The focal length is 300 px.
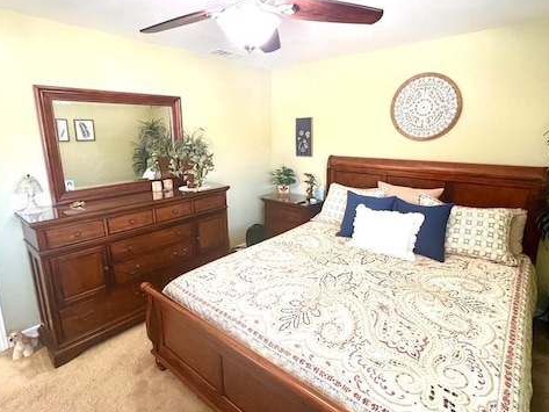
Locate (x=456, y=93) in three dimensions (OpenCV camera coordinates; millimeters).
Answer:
(1615, -1004, 2586)

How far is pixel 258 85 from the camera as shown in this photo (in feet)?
12.5

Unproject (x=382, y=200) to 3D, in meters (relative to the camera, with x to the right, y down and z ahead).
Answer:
(0.93, -0.06, 2.56)

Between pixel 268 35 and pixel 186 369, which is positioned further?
pixel 186 369

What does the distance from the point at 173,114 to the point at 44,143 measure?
1128 millimetres

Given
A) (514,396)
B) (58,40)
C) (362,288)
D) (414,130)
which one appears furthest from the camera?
(414,130)

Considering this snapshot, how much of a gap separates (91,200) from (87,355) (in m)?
1.19

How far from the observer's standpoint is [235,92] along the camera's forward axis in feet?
11.7

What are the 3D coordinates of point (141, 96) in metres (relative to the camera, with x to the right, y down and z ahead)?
(-1.22, -1.01, 2.75)

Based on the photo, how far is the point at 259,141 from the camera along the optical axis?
396 cm

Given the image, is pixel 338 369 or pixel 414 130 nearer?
pixel 338 369

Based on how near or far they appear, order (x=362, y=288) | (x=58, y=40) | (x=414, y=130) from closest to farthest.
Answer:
1. (x=362, y=288)
2. (x=58, y=40)
3. (x=414, y=130)

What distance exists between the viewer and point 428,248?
7.21 feet

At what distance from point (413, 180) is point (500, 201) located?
707mm

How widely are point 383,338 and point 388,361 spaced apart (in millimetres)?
142

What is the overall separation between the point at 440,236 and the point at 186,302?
1.82 metres

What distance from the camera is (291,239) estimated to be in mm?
2651

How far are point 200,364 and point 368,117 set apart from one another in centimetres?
272

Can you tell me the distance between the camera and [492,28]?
7.65 ft

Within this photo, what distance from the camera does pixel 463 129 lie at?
2621 mm

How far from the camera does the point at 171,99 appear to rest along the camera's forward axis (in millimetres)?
2977

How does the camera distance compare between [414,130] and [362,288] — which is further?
[414,130]

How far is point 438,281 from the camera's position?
1877mm
